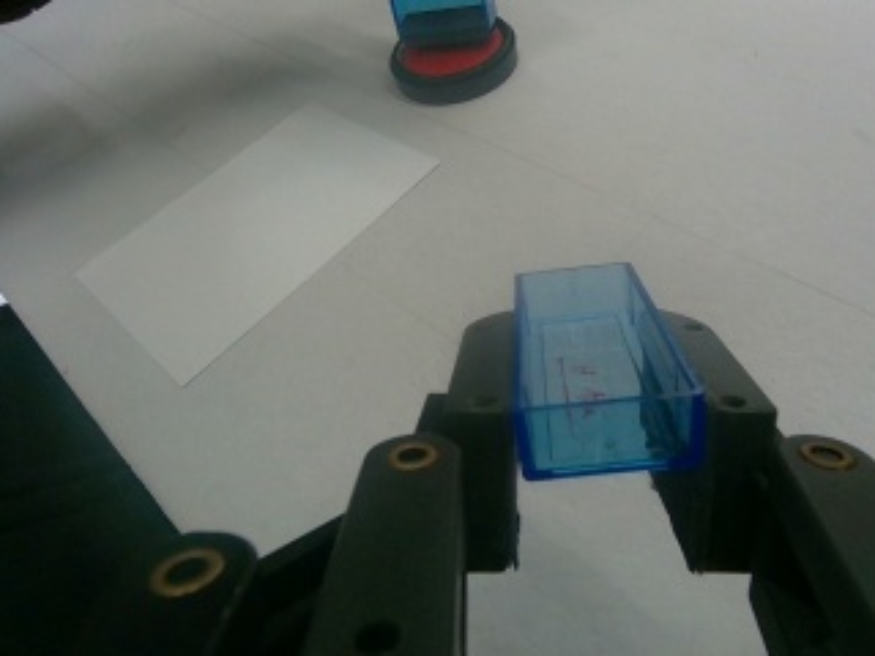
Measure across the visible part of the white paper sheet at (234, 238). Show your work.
True size ≈ 14.4 cm
Opposite edges: (128, 331), (362, 129)
Size in pixels = √((362 - 128)² + (331 - 129)²) = 309 px
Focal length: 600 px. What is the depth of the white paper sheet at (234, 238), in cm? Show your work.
Depth = focal length × true size / size in pixels = 600 × 14.4 / 309 = 28.0 cm
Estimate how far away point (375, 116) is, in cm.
31.1
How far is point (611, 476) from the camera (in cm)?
18.2
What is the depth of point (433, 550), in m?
0.06
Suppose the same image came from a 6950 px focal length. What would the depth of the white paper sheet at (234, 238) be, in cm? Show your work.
Depth = focal length × true size / size in pixels = 6950 × 14.4 / 309 = 323.9 cm
